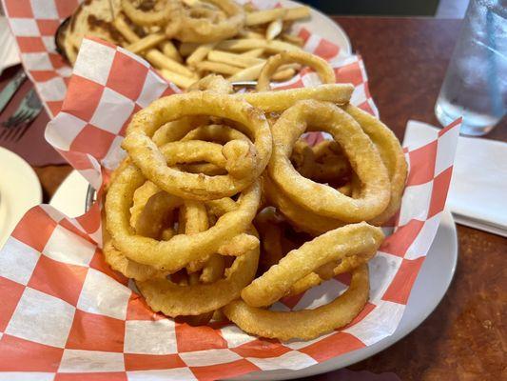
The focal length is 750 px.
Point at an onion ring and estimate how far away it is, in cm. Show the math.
Location: (178, 243)
Endpoints: (106, 224), (244, 230)
Size in pixels = sqrt((244 - 106)**2 + (230 - 224)**2) = 138 px
Real size ~ 7.7 cm
Depth = focal length * real size / size in pixels = 750 * 7.7 / 138 = 41.8 cm
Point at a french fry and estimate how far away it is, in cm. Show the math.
Location: (256, 45)
Endpoints: (217, 45), (300, 49)
Size in pixels = sqrt((300 - 217)**2 + (49 - 45)**2) = 83 px
Real size ~ 7.3 cm
Depth = focal length * real size / size in pixels = 750 * 7.3 / 83 = 66.0 cm
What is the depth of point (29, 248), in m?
0.44
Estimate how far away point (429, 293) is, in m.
0.46
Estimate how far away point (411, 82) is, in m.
0.71
